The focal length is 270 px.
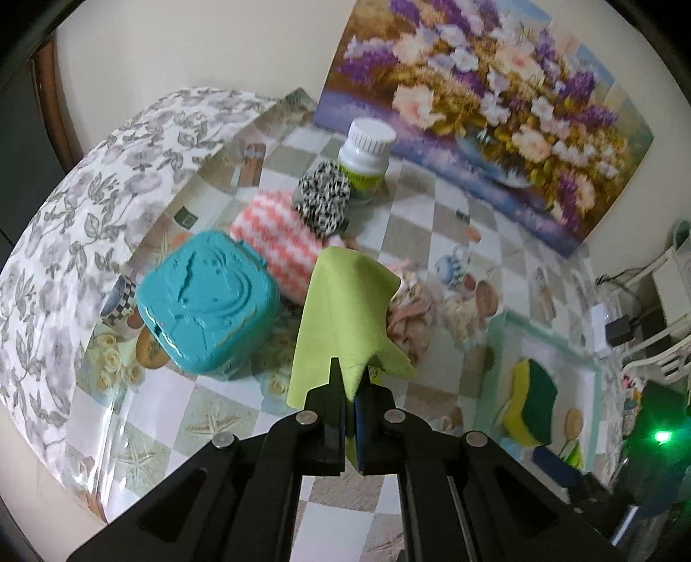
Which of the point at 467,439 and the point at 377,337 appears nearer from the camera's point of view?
the point at 467,439

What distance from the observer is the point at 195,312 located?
0.135 m

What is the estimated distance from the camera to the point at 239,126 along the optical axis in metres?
0.345

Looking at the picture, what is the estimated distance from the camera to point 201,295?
139 millimetres

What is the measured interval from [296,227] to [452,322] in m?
0.195

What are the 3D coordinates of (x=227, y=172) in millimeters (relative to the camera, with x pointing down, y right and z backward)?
(-155, -146, -282)

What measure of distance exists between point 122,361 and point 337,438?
8.88 inches

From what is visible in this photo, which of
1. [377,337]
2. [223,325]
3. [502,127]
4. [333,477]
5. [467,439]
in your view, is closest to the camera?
[467,439]

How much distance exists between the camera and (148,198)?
251 millimetres

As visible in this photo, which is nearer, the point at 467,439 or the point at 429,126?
the point at 467,439

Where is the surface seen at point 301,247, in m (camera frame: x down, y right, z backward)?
(-0.047, -0.040, -0.246)

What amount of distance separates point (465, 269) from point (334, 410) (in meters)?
0.295

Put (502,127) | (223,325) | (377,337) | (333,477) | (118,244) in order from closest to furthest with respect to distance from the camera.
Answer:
1. (377,337)
2. (223,325)
3. (333,477)
4. (118,244)
5. (502,127)

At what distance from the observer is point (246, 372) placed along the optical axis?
0.686ft

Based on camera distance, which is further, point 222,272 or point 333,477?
point 333,477

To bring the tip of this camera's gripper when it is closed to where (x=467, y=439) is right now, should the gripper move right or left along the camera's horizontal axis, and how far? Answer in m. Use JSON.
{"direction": "right", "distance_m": 0.037}

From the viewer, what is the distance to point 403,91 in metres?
0.310

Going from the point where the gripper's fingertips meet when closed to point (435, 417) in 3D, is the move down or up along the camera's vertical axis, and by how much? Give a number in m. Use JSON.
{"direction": "down", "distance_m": 0.084}

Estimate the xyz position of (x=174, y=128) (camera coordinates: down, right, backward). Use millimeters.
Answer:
(-288, -290, -315)

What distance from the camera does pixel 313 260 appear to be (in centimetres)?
24.6

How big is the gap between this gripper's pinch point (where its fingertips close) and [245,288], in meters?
0.072

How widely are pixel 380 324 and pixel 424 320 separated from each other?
0.137 metres

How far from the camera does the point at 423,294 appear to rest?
0.258m

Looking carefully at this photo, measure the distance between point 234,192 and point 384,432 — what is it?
0.301 metres

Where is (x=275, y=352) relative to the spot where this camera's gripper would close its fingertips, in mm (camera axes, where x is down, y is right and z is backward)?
(14, -60, -92)

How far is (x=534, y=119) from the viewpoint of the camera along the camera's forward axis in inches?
10.65

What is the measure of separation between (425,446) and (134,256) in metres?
0.277
